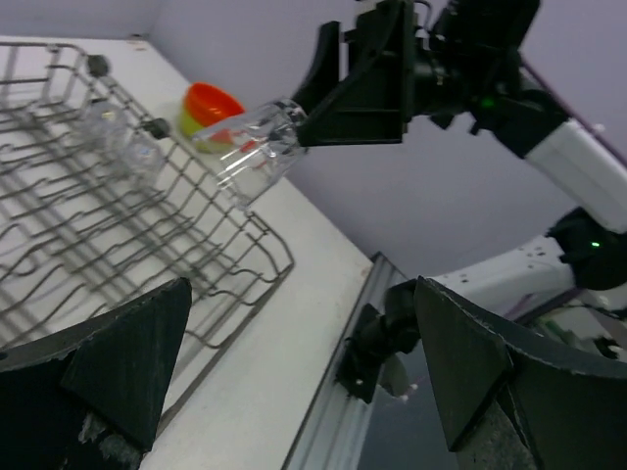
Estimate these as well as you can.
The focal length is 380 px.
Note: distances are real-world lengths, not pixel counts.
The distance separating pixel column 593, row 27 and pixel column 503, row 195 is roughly 309 millimetres.
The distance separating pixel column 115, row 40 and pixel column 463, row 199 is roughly 775 millimetres.
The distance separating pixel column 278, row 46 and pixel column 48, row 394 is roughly 837 millimetres.
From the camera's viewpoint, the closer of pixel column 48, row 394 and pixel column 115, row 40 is pixel column 48, row 394.
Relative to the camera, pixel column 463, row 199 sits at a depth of 798 millimetres.
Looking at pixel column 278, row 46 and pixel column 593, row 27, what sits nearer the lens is pixel column 593, row 27.
